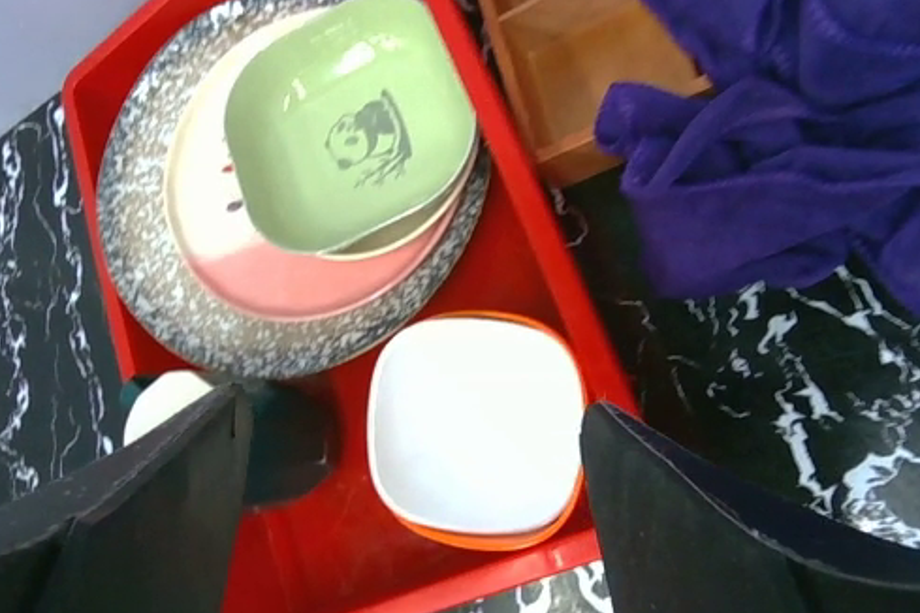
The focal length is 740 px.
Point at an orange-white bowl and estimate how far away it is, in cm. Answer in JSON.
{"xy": [465, 399], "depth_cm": 35.3}
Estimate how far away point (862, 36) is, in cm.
30.1
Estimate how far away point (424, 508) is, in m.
0.357
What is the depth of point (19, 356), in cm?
66.0
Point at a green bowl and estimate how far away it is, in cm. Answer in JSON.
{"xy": [354, 126], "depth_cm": 45.0}
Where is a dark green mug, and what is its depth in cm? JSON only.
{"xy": [292, 437], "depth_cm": 42.0}
